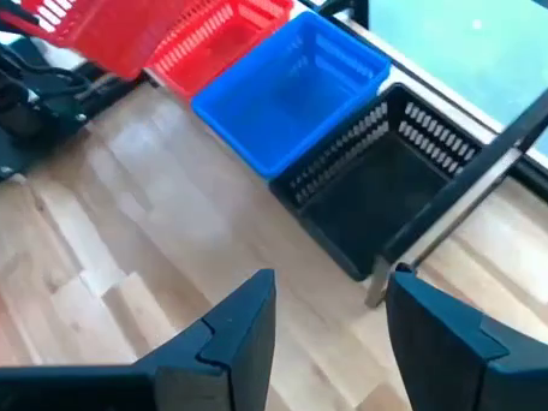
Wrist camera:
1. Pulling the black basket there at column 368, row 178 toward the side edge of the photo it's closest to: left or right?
Right.
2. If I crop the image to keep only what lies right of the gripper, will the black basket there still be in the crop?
Yes.
